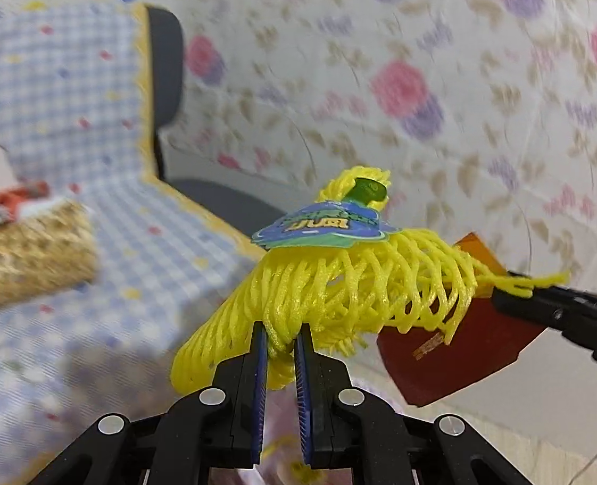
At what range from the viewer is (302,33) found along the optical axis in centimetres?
58.3

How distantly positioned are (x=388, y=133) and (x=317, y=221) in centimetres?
52.1

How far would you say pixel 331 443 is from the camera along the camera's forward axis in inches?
2.61

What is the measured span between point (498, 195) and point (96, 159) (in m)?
0.73

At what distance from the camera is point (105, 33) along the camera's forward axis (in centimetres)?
40.7

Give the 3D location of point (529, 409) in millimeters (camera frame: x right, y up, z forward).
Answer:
(639, -446, 644)

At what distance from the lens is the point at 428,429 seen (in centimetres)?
6.9

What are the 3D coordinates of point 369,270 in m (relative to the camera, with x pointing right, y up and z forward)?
(0.028, -0.011, 0.129)

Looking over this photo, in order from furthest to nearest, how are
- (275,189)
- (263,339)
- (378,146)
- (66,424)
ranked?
1. (275,189)
2. (378,146)
3. (66,424)
4. (263,339)

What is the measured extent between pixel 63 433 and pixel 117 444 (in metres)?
0.23

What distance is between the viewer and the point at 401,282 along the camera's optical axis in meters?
0.13

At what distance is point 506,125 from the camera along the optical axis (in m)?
0.48

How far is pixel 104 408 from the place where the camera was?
0.22 meters

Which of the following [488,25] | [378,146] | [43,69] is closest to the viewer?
[43,69]

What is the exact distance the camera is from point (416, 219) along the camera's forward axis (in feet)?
2.08

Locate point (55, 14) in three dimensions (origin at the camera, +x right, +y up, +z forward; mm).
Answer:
(-394, 389, 330)

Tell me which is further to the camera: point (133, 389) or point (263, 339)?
point (133, 389)

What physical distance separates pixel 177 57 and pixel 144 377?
55.5 cm

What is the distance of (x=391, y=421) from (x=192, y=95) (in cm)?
87.7

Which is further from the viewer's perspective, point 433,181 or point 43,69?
point 433,181

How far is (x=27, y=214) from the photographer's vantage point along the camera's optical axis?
0.957 ft

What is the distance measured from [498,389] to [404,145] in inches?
25.57

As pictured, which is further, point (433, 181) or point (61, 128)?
point (433, 181)
